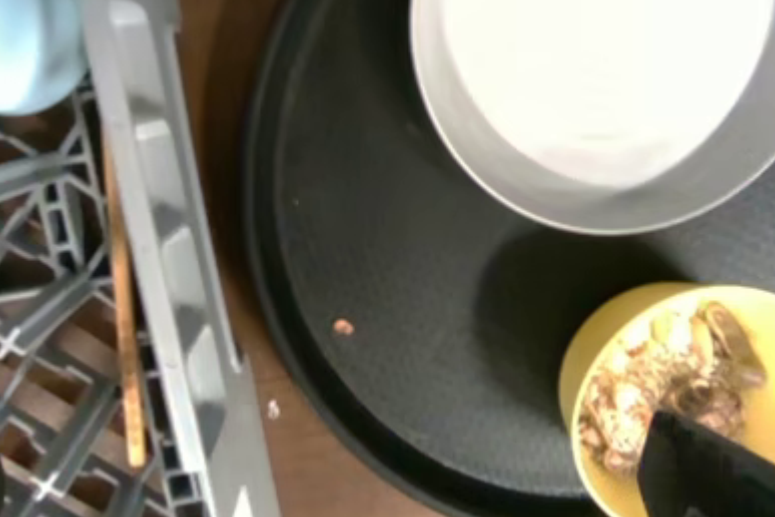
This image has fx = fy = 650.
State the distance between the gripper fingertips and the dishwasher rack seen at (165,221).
It's 144 millimetres.
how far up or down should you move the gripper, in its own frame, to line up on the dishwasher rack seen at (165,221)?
You'd move 27 millimetres down.
